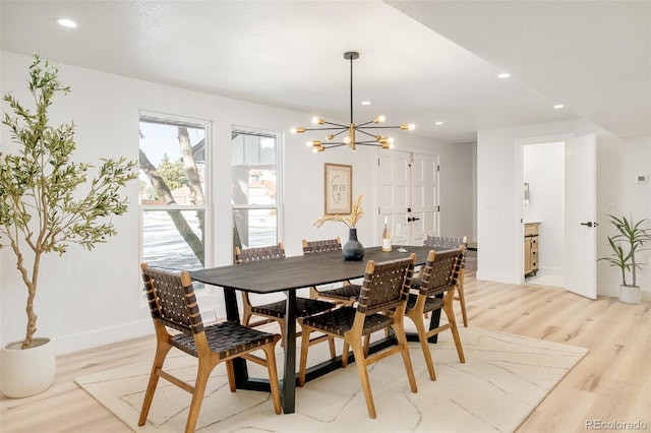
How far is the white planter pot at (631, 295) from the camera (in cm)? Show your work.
Edge pixels: (618, 294), (641, 294)
True span ≈ 28.1 cm
Apparent span = 641 − 618 = 23 px
Focal length ≈ 410 px
Distance from the camera = focal length × true span / apparent span = 410 × 28.1 / 23 = 500.9 cm
